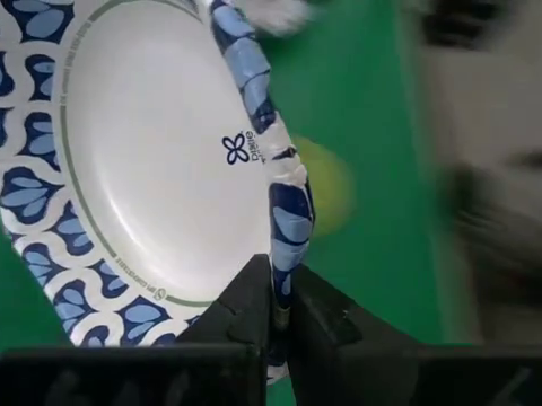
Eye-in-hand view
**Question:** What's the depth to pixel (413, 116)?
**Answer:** Approx. 51.1 cm

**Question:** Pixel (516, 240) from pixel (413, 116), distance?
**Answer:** Approx. 19.6 cm

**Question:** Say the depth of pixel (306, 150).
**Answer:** Approx. 47.7 cm

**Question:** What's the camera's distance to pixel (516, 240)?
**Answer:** Approx. 43.8 cm

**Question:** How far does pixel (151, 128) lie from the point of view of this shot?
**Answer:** Approx. 14.2 cm

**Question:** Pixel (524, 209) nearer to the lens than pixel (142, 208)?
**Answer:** Nope

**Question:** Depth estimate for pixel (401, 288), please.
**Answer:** Approx. 41.3 cm

